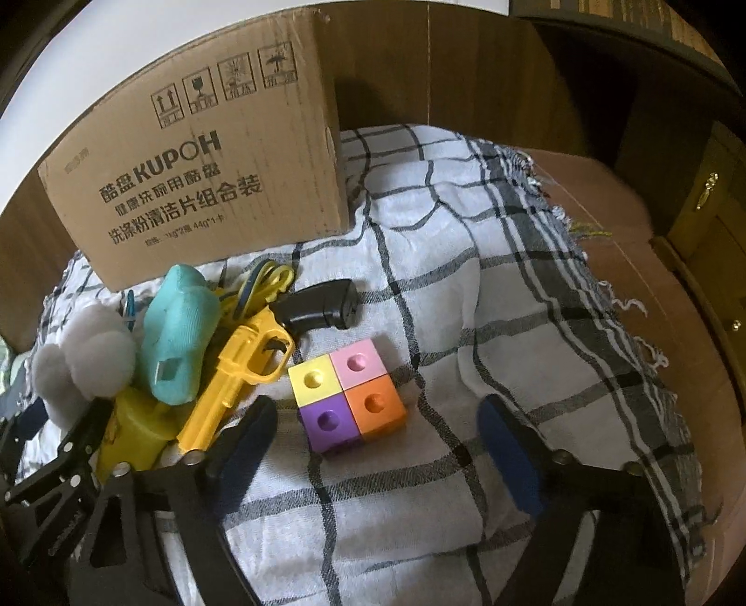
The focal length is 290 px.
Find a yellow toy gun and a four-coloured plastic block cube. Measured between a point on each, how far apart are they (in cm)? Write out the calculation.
Yellow toy gun: pixel (327, 304), depth ≈ 14.0 cm
Four-coloured plastic block cube: pixel (348, 400), depth ≈ 11.0 cm
Gap across the image ≈ 4.1 cm
Depth gap = 14.0 - 11.0 = 3.0 cm
Distance = √(gap across the image² + depth gap²) = √(4.1² + 3.0²) = 5.1 cm
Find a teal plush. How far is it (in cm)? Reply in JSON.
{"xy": [182, 316], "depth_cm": 11.1}
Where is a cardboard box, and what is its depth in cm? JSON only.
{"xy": [208, 156], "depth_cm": 12.2}
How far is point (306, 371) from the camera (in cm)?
11.8
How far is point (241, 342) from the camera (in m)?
0.131
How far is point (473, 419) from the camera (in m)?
0.111
